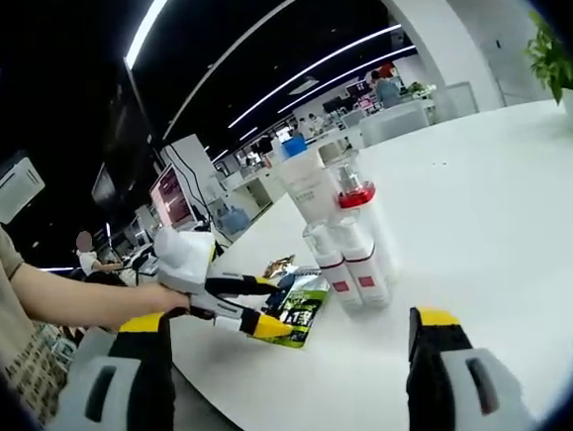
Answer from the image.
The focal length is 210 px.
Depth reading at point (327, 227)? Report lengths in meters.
~0.198 m
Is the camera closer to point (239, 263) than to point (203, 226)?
yes
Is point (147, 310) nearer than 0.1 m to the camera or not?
no
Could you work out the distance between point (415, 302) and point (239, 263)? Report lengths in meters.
~0.462 m
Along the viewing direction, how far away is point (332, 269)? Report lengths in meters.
~0.200 m
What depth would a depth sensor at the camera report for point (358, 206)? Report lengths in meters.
~0.197 m
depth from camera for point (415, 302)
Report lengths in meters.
~0.183 m
